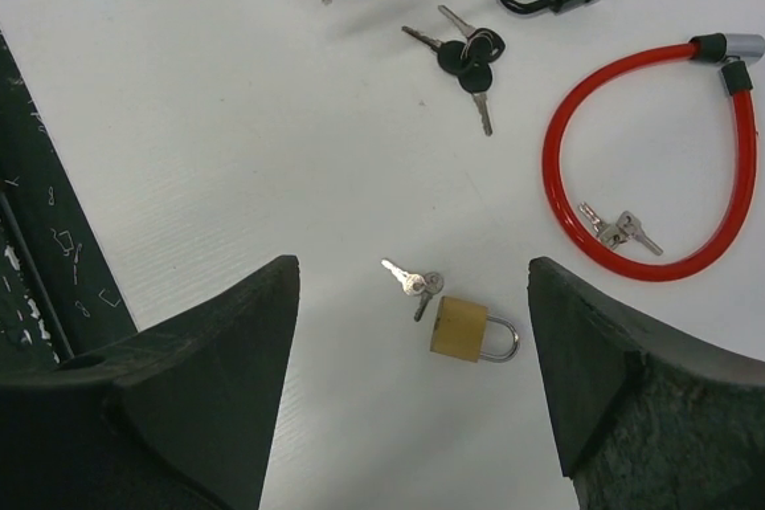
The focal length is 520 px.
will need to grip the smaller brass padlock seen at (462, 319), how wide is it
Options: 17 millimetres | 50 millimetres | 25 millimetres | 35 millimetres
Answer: 35 millimetres
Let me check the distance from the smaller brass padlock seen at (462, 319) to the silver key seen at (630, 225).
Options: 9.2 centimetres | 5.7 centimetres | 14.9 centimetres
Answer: 14.9 centimetres
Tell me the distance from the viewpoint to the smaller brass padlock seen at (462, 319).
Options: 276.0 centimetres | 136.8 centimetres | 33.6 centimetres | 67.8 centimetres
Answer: 33.6 centimetres
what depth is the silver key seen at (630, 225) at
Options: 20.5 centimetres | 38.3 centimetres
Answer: 38.3 centimetres
